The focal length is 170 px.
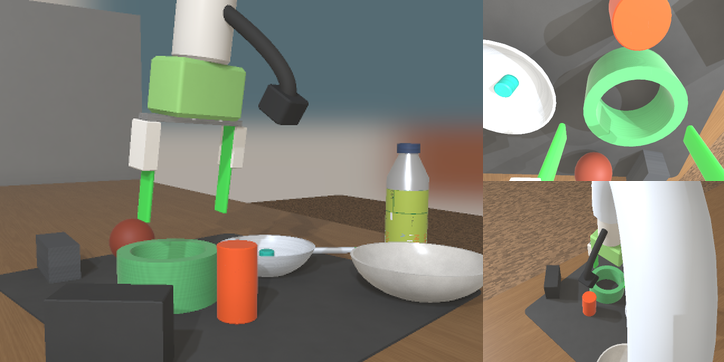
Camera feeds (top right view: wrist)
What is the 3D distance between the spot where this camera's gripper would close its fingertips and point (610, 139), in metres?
0.058

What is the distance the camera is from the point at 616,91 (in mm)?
211

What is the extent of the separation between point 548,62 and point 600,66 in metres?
0.062

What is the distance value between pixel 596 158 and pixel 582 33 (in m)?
0.172

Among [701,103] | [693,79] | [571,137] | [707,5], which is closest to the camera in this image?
[707,5]

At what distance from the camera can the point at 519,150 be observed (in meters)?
0.273

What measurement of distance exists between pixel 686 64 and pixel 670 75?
2.45 inches

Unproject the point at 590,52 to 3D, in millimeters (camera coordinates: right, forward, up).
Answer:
(-14, 184, 40)

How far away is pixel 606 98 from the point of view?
217 millimetres

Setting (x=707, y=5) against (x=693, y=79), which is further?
(x=693, y=79)

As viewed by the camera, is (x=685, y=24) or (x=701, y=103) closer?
(x=685, y=24)

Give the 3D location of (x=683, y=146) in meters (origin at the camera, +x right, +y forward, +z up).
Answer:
(0.126, 0.271, -0.089)

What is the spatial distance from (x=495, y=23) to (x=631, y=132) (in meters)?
0.180

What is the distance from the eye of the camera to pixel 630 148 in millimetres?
272

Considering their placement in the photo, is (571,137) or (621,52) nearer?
(621,52)

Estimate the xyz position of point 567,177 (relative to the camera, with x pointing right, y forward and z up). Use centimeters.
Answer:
(-6.7, 32.2, -16.3)

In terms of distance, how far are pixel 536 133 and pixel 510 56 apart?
12.3 centimetres

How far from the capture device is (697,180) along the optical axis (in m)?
1.566

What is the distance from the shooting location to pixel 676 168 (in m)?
0.304

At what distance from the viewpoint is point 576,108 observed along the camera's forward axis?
0.740 ft

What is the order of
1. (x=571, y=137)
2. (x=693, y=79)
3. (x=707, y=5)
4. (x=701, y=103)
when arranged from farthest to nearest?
(x=571, y=137), (x=701, y=103), (x=693, y=79), (x=707, y=5)

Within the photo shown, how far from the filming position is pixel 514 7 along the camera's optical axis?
0.159 meters

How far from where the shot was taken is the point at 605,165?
0.243 metres

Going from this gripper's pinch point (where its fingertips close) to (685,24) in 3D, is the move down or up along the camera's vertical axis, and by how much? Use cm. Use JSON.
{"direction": "up", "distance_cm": 9.8}

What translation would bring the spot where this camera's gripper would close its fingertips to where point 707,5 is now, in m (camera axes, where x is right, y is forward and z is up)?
(0.079, 0.024, 0.112)

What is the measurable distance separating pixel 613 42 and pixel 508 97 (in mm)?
144

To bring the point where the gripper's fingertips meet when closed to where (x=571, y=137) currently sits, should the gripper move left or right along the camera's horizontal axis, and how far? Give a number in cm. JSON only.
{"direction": "left", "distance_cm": 6.6}
